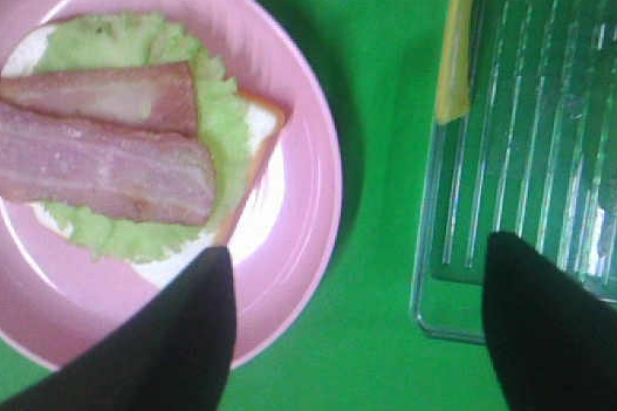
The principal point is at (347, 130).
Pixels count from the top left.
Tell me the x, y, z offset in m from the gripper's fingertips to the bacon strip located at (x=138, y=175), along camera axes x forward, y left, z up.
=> (0.162, 0.104, 0.018)
